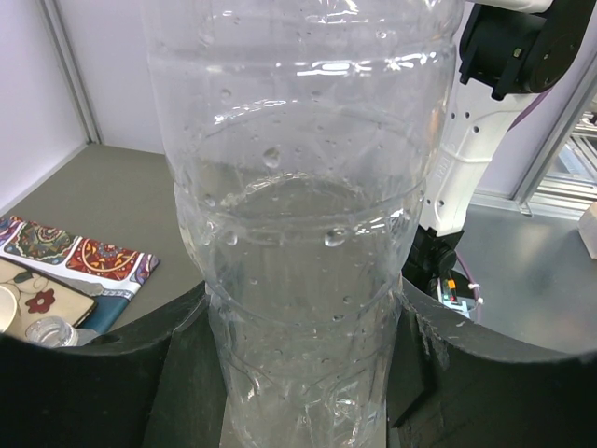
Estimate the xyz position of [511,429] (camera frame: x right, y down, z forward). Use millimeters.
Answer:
(31, 31, 54)

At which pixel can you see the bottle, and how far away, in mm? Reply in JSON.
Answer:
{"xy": [298, 234], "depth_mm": 88}

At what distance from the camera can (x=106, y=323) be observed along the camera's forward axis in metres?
0.508

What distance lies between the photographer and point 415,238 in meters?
0.519

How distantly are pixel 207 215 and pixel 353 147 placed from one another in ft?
0.130

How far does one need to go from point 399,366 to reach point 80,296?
54.7 cm

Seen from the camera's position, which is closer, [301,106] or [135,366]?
[135,366]

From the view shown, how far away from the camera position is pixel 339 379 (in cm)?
11.2

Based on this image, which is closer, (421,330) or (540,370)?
(540,370)

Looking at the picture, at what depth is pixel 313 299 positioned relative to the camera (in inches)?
3.79

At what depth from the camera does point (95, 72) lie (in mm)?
792

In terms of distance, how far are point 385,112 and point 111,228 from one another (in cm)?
68.0

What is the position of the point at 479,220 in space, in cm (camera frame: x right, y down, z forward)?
(36.8, -0.8, 75.5)

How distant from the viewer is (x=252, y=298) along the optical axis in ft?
0.321

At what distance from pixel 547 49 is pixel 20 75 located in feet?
2.803

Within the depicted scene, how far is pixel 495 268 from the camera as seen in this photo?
0.656 metres

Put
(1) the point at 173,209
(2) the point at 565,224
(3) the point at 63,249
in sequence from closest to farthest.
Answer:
(3) the point at 63,249
(1) the point at 173,209
(2) the point at 565,224

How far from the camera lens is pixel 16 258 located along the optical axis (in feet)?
1.920
